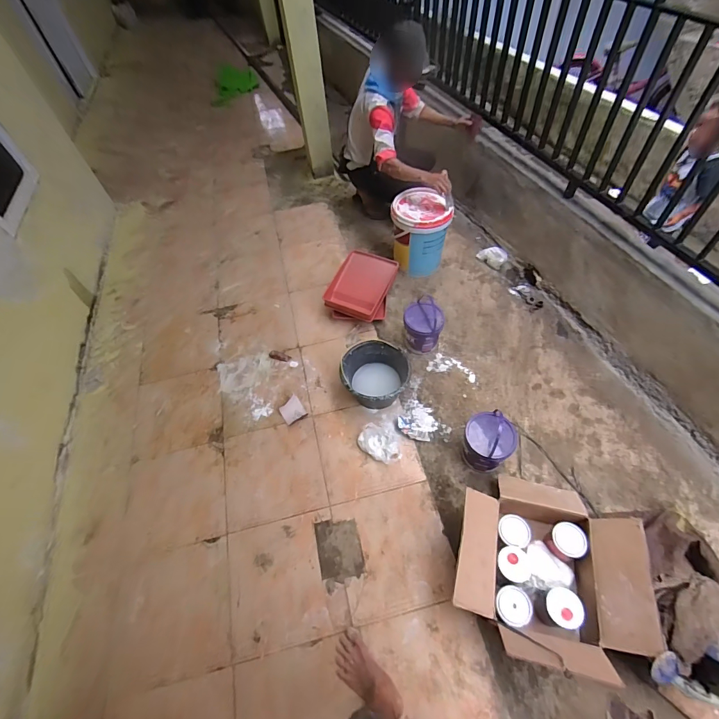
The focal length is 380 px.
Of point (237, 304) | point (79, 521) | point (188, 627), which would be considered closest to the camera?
point (188, 627)

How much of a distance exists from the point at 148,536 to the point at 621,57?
8.348 ft

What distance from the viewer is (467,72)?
2.082 metres

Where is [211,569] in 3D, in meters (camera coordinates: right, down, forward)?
(-0.537, 0.762, 1.393)

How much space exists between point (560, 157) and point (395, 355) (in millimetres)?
1168

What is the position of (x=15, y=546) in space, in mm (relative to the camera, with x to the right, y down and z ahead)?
(-1210, 660, 1350)

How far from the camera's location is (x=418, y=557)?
1.365 m

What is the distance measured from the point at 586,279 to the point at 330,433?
53.78 inches

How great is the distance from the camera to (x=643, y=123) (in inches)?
82.44

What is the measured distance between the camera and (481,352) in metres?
1.838

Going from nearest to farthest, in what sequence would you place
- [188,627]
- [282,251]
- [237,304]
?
1. [188,627]
2. [237,304]
3. [282,251]

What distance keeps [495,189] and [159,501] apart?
7.341 ft

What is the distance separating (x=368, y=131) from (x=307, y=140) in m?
0.692

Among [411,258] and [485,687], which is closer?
[485,687]

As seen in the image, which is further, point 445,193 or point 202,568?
point 445,193

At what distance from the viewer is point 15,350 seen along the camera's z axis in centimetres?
151.6

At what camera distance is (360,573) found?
1.354m

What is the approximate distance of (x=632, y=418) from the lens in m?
1.664

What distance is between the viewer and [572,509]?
4.178 ft

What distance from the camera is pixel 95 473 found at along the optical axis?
1.632m

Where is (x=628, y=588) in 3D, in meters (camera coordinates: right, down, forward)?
(0.768, 0.653, 1.093)

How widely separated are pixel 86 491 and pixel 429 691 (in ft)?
4.867

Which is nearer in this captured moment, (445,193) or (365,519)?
(365,519)
